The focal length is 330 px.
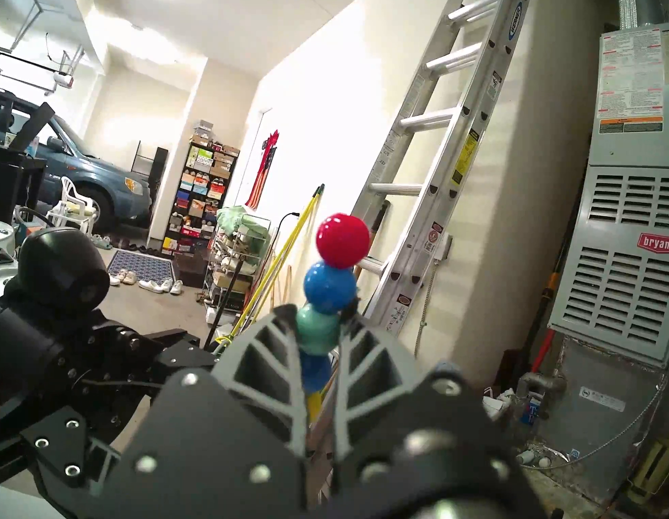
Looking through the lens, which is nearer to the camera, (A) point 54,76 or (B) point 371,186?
(B) point 371,186

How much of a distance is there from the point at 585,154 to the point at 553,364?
99.4 centimetres

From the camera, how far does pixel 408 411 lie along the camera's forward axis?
0.232 feet

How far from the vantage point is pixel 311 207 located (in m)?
2.374

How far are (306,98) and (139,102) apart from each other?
447.4 centimetres

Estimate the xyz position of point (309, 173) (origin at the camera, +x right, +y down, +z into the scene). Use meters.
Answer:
(-0.194, -0.684, 2.583)

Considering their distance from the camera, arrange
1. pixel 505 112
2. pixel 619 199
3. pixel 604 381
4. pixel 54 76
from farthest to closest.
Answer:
pixel 54 76, pixel 505 112, pixel 604 381, pixel 619 199

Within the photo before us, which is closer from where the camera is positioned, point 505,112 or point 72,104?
point 505,112

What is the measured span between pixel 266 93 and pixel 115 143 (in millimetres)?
3327

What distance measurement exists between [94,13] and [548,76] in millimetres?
5755

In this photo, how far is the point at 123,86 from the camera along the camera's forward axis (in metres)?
5.371

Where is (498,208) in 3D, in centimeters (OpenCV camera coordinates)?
(60.0, -18.1, 118.3)

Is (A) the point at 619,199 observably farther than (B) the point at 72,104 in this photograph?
No

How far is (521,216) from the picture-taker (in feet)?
4.131

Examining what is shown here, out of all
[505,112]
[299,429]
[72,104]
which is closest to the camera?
[299,429]

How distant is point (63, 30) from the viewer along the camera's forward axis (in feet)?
12.989

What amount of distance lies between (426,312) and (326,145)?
1.585 m

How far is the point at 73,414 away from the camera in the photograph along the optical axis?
0.126 m

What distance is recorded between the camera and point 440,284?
131.6 cm

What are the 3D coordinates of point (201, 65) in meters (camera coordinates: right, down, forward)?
(-2.187, -3.192, 4.908)

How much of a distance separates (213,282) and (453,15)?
112.99 inches

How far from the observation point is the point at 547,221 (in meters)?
1.355

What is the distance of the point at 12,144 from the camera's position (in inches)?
44.17
